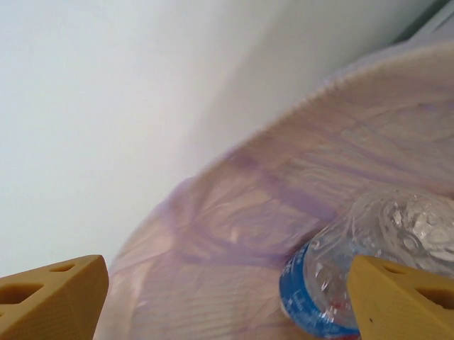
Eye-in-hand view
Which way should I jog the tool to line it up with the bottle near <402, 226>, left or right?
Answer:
Right for the bottle near <402, 226>.
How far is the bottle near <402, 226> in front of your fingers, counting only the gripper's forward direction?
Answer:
6.2 cm forward.
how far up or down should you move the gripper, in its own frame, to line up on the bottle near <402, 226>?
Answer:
It's 3.1 cm down in the gripper's frame.
